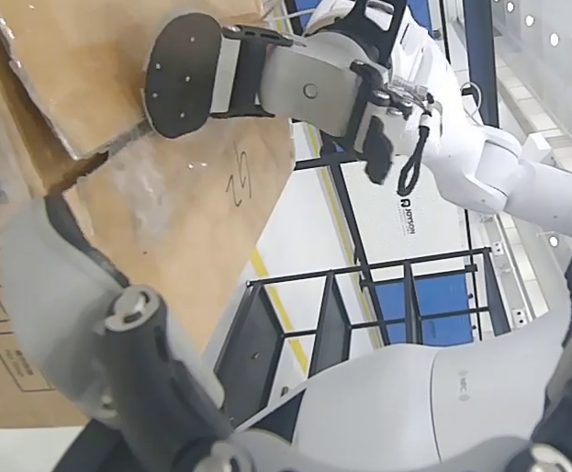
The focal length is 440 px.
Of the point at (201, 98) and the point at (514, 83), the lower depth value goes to the point at (201, 98).
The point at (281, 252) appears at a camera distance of 253 cm.
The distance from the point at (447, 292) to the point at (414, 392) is 337 cm.
